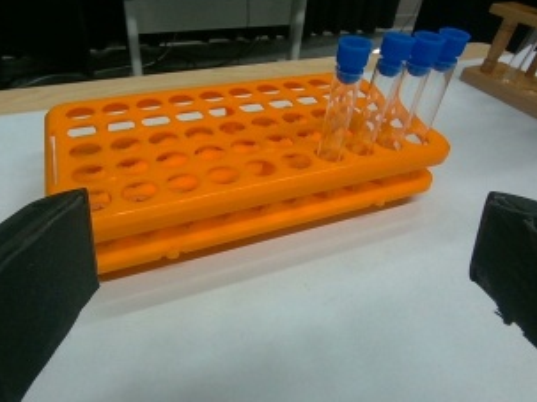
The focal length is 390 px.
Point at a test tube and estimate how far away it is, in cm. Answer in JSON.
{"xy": [355, 45], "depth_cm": 19.2}
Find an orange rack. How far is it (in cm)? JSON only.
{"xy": [192, 160], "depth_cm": 22.0}
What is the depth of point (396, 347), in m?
0.191
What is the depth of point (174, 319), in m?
0.195
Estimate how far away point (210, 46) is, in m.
2.141
